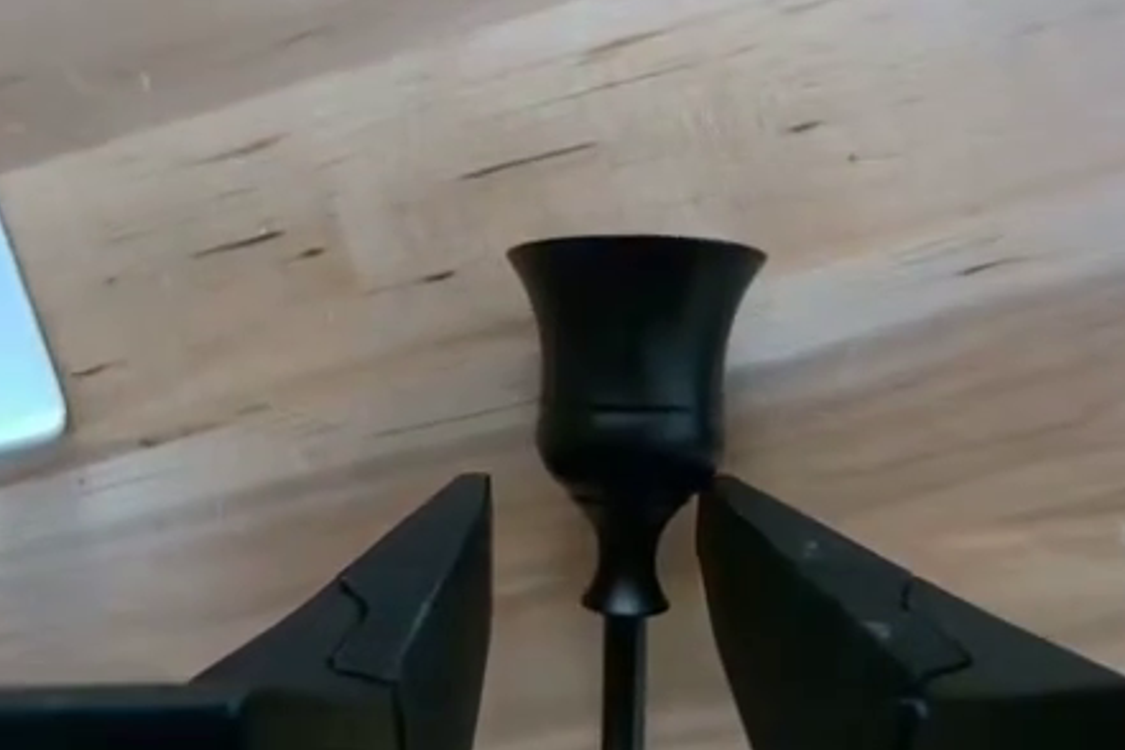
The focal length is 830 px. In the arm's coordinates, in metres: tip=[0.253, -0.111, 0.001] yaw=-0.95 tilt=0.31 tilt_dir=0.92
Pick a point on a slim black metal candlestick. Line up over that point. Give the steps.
Slim black metal candlestick: at (636, 294)
Going straight down, the gripper lands at: (611, 505)
Error right in the picture ≈ 0.003 m
Error up in the picture ≈ 0.028 m
Picture right, in the arm's axes = (cos(yaw), sin(yaw)) = (cos(-0.95), sin(-0.95)) = (0.582, -0.813)
Picture up, in the arm's axes = (-sin(yaw), cos(yaw)) = (0.813, 0.582)
Move = error right × picture right + error up × picture up = 0.003 × (0.582, -0.813) + 0.028 × (0.813, 0.582) = (0.025, 0.014) m
Goal = tip + move = (0.253, -0.111) + (0.025, 0.014) = (0.278, -0.097) m
Distance to move = √(0.025² + 0.014²) = 0.029 m
Lined up before moving (within 0.02 m)? 0.029 ≥ 0.02, so no
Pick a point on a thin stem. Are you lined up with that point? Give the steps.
Thin stem: at (626, 628)
Going straight down, the gripper lands at: (611, 505)
Error right in the picture ≈ 0.002 m
Error up in the picture ≈ -0.016 m
Picture right, in the arm's axes = (cos(yaw), sin(yaw)) = (cos(-0.95), sin(-0.95)) = (0.582, -0.813)
Picture up, in the arm's axes = (-sin(yaw), cos(yaw)) = (0.813, 0.582)
Move = error right × picture right + error up × picture up = 0.002 × (0.582, -0.813) + (-0.016) × (0.813, 0.582) = (-0.012, -0.011) m
Goal = tip + move = (0.253, -0.111) + (-0.012, -0.011) = (0.241, -0.122) m
Distance to move = √((-0.012)² + (-0.011)²) = 0.016 m
Lined up (within 0.02 m)? 0.016 < 0.02, so yes
